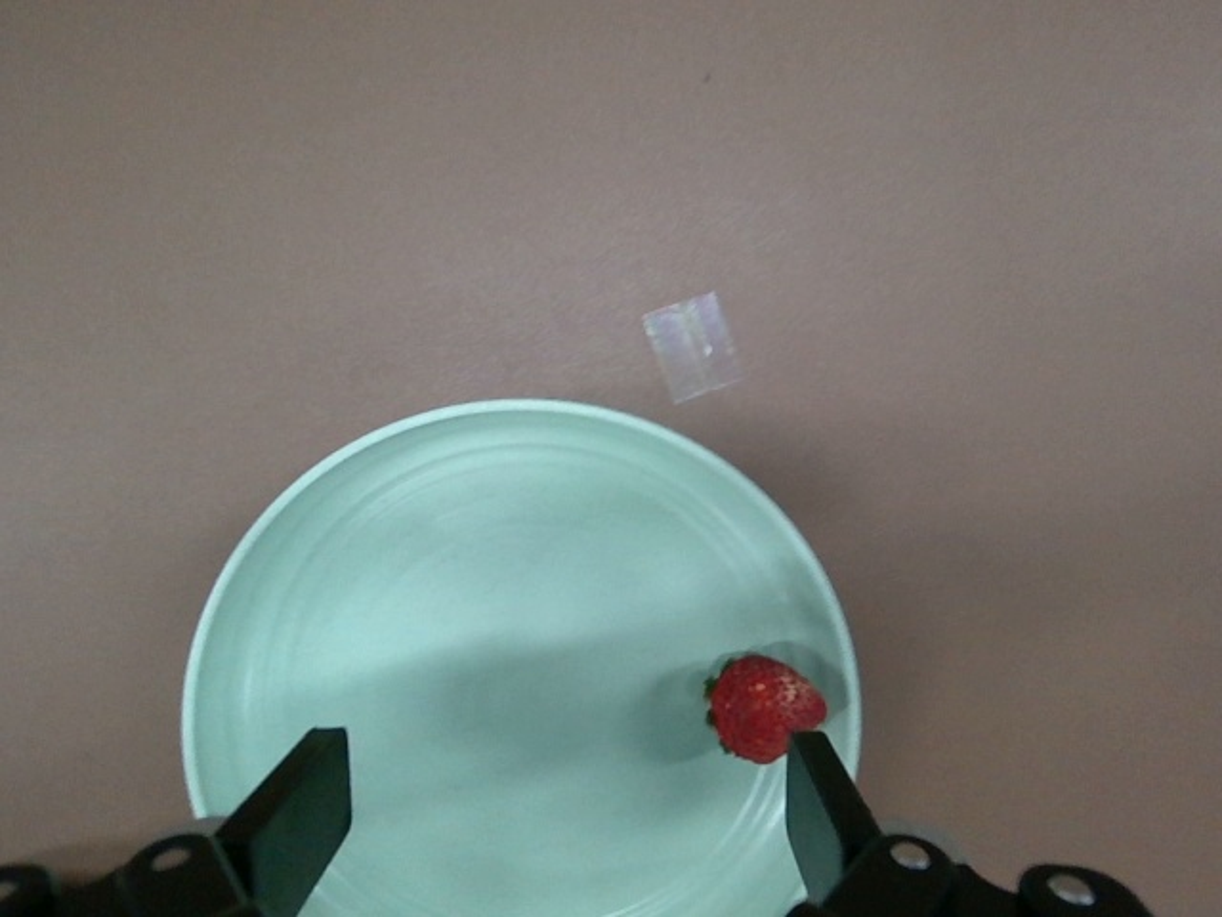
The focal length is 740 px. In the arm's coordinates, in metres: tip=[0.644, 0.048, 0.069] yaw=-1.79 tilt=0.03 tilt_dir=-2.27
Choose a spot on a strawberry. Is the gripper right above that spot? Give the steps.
Strawberry: pixel (760, 702)
Spot straight below the gripper: (579, 638)
Gap right in the picture ≈ 0.053 m
Gap up in the picture ≈ -0.012 m
Picture right, in the arm's axes = (cos(yaw), sin(yaw)) = (cos(-1.79), sin(-1.79)) = (-0.217, -0.976)
Picture up, in the arm's axes = (-sin(yaw), cos(yaw)) = (0.976, -0.217)
Move = gap right × picture right + gap up × picture up = 0.053 × (-0.217, -0.976) + (-0.012) × (0.976, -0.217) = (-0.023, -0.049) m
Target = tip + move = (0.644, 0.048) + (-0.023, -0.049) = (0.621, -0.001) m
Distance to move = √((-0.023)² + (-0.049)²) = 0.054 m
Lined up (within 0.02 m)? 0.054 ≥ 0.02, so no
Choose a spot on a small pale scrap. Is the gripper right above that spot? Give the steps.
Small pale scrap: pixel (690, 335)
Spot straight below the gripper: (579, 638)
Gap right in the picture ≈ 0.038 m
Gap up in the picture ≈ 0.096 m
Picture right, in the arm's axes = (cos(yaw), sin(yaw)) = (cos(-1.79), sin(-1.79)) = (-0.217, -0.976)
Picture up, in the arm's axes = (-sin(yaw), cos(yaw)) = (0.976, -0.217)
Move = gap right × picture right + gap up × picture up = 0.038 × (-0.217, -0.976) + 0.096 × (0.976, -0.217) = (0.085, -0.058) m
Target = tip + move = (0.644, 0.048) + (0.085, -0.058) = (0.729, -0.010) m
Distance to move = √(0.085² + (-0.058)²) = 0.103 m
Lined up (within 0.02 m)? 0.103 ≥ 0.02, so no
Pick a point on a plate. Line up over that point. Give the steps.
Plate: pixel (503, 591)
Spot straight below the gripper: (579, 638)
Gap right in the picture ≈ -0.023 m
Gap up in the picture ≈ 0.016 m
Picture right, in the arm's axes = (cos(yaw), sin(yaw)) = (cos(-1.79), sin(-1.79)) = (-0.217, -0.976)
Picture up, in the arm's axes = (-sin(yaw), cos(yaw)) = (0.976, -0.217)
Move = gap right × picture right + gap up × picture up = -0.023 × (-0.217, -0.976) + 0.016 × (0.976, -0.217) = (0.021, 0.019) m
Target = tip + move = (0.644, 0.048) + (0.021, 0.019) = (0.665, 0.067) m
Distance to move = √(0.021² + 0.019²) = 0.028 m
Lined up before moving (within 0.02 m)? 0.028 ≥ 0.02, so no
